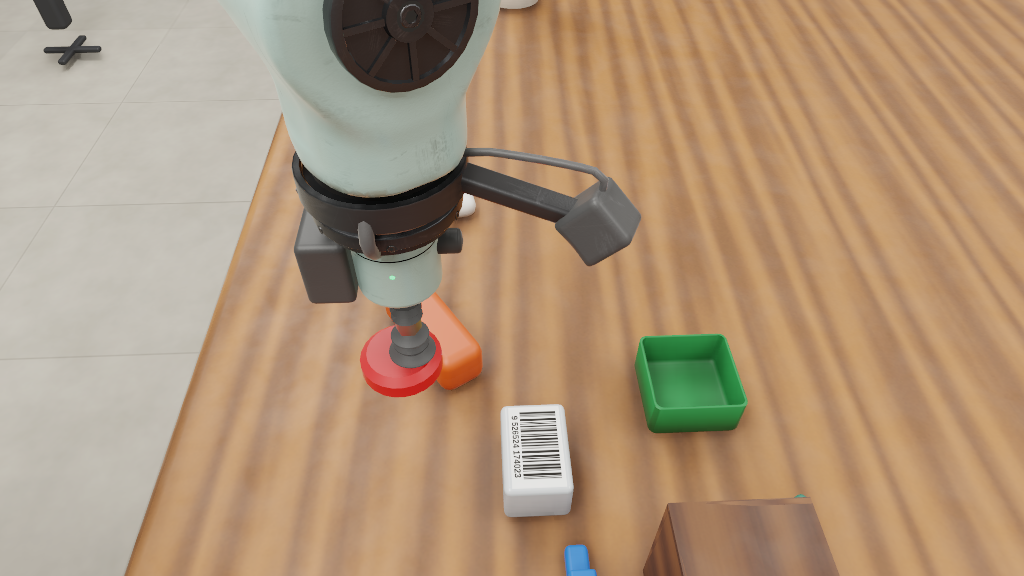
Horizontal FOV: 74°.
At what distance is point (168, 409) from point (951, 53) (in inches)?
70.00

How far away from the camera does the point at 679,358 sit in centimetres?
72.3

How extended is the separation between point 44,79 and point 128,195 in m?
0.928

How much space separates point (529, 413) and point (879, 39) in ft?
3.489

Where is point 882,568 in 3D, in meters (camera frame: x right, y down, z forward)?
(0.316, 0.240, 0.579)

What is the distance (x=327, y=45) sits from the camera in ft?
0.637

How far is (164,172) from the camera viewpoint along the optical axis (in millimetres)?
2220

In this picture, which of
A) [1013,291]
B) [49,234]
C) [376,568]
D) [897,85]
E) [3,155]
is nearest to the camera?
[376,568]

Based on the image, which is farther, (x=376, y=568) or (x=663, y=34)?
(x=663, y=34)

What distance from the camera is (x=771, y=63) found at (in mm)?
1177

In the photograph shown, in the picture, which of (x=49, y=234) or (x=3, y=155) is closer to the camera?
(x=49, y=234)

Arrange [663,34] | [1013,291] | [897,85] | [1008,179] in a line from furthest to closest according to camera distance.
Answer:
[663,34]
[897,85]
[1008,179]
[1013,291]

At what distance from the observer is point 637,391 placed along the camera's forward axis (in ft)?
2.308

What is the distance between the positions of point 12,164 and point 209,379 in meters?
2.098

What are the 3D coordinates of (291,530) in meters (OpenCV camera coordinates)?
(-0.195, 0.215, 0.600)

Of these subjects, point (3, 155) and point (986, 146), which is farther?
point (3, 155)

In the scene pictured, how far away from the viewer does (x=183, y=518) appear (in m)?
0.607

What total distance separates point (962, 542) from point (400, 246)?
1.963 feet

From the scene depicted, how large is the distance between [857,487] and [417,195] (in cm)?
56.1

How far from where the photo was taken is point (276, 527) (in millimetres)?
602

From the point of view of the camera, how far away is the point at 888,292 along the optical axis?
2.631ft

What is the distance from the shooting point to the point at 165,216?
2.069m

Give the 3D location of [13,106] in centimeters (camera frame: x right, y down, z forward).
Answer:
(-183.1, -66.7, 249.1)
